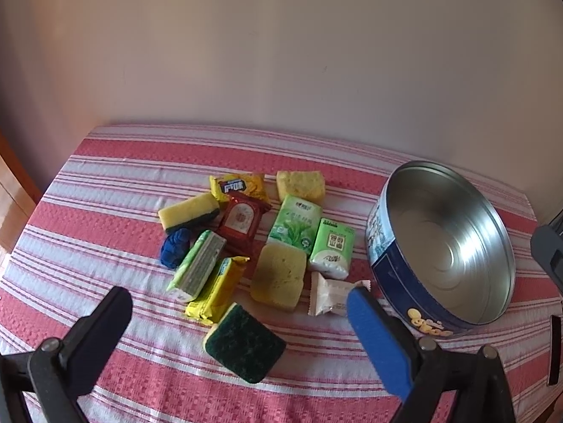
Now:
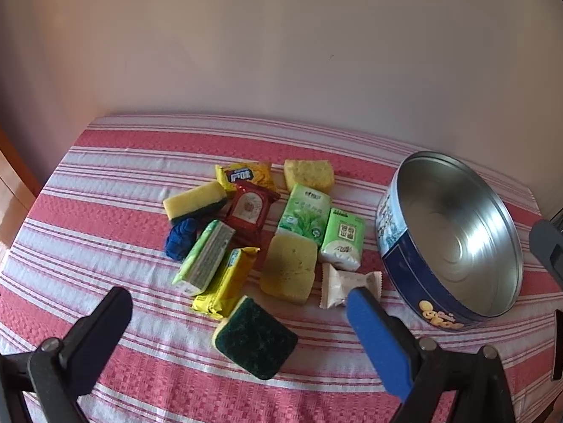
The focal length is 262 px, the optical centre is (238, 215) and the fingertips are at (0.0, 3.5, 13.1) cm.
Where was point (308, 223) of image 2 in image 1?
[298, 233]
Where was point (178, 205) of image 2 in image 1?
[172, 216]
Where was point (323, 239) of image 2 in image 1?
[312, 248]
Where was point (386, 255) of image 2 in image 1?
[375, 264]
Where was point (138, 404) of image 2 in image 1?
[133, 404]
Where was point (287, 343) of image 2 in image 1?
[275, 349]
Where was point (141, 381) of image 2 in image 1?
[136, 383]
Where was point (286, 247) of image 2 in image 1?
[276, 257]
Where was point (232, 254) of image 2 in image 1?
[223, 263]
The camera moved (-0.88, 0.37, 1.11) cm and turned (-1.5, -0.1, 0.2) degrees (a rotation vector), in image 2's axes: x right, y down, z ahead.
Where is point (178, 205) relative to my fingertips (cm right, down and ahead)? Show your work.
In image 1: (172, 216)
Lens distortion: small
Corrected for the turn = (172, 216) rotated by (1.5, 0.1, -0.2) degrees = (172, 209)
Shift in x = 172 - 178 = -6 px, too small to triangulate
Depth by eye: about 27.3 cm
Right of the camera = (x - centre x) * depth / focal length = (178 - 238) * 27.3 / 262 = -6.3 cm
Down from the camera = (y - centre y) * depth / focal length = (205 - 215) * 27.3 / 262 = -1.0 cm
Offset = (right, down, depth) - fingertips = (-6.3, -1.0, 27.3) - (0.0, 3.5, 13.1) = (-6.3, -4.5, 14.2) cm
Is that point where the fingertips would close? no
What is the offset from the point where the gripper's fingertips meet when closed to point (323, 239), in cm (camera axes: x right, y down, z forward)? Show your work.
In image 1: (312, 248)
Lens distortion: small
Corrected for the turn = (312, 248) rotated by (1.5, 0.1, -0.2) degrees = (312, 241)
Shift in x = 312 - 323 = -11 px
Pixels from centre = 312 - 238 = 74 px
Depth = (focal length * move right - pixels from centre * move ahead) / shift = (262 * (-0.88) - 74 * 1.11) / (-11) = (-230.56 - 82.14) / (-11) = -312.7 / (-11) = 28.4 cm
Right of the camera: about 9.6 cm
Down from the camera: about 2.7 cm
Offset = (right, down, depth) - fingertips = (9.6, 2.7, 28.4) - (0.0, 3.5, 13.1) = (9.6, -0.8, 15.3) cm
Is that point where the fingertips would close? no
